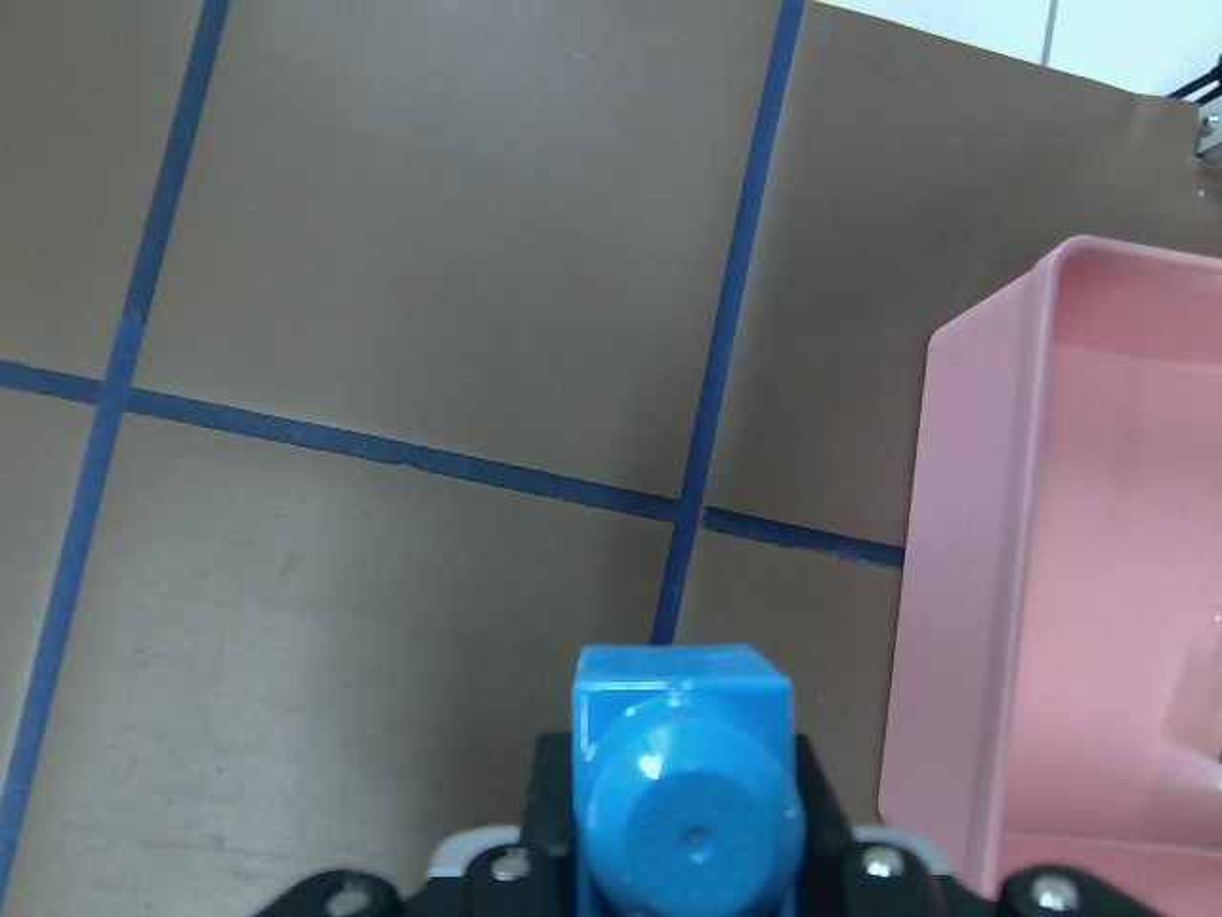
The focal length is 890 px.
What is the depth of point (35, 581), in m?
0.349
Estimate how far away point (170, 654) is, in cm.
35.4
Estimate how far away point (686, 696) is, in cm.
13.3
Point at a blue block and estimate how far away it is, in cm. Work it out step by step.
Pixel: (684, 793)
Opposite edges: (573, 782), (793, 779)
Apparent size = √((793 - 573)² + (782 - 779)²) = 220 px
Actual size ≈ 3.2 cm
Depth = focal length · actual size / apparent size = 890 · 3.2 / 220 = 12.9 cm
